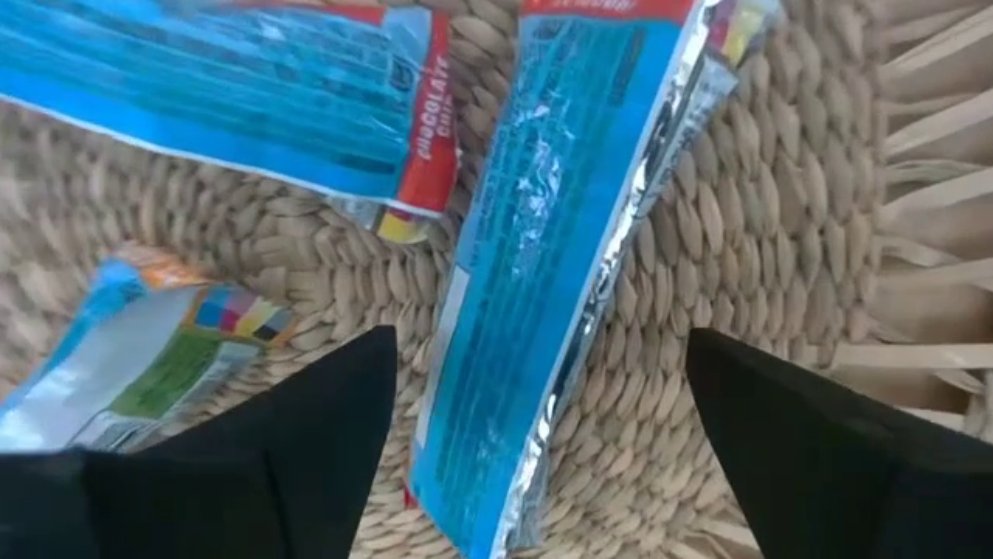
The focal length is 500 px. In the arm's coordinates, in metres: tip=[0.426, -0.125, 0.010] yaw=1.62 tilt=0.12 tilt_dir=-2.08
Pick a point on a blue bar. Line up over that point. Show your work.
Blue bar: pixel (560, 266)
Where the gripper would land: (542, 361)
Error right in the picture ≈ 0.002 m
Error up in the picture ≈ 0.027 m
Picture right, in the arm's axes = (cos(yaw), sin(yaw)) = (cos(1.62), sin(1.62)) = (-0.049, 0.999)
Picture up, in the arm's axes = (-sin(yaw), cos(yaw)) = (-0.999, -0.049)
Move = error right * picture right + error up * picture up = 0.002 * (-0.049, 0.999) + 0.027 * (-0.999, -0.049) = (-0.027, 0.001) m
New position = tip + move = (0.426, -0.125) + (-0.027, 0.001) = (0.399, -0.124) m
Distance to move = sqrt((-0.027)^2 + 0.001^2) = 0.027 m
Already lined up (within 0.02 m)? 0.027 >= 0.02, so no
